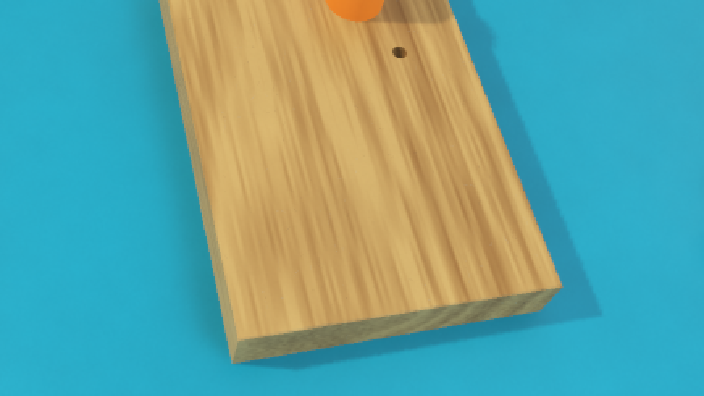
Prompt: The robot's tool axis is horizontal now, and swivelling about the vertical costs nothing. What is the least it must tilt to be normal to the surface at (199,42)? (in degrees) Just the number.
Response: 90

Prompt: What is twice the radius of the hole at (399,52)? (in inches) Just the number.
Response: 0.2

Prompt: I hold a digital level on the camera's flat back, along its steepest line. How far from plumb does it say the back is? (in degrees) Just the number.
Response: 58

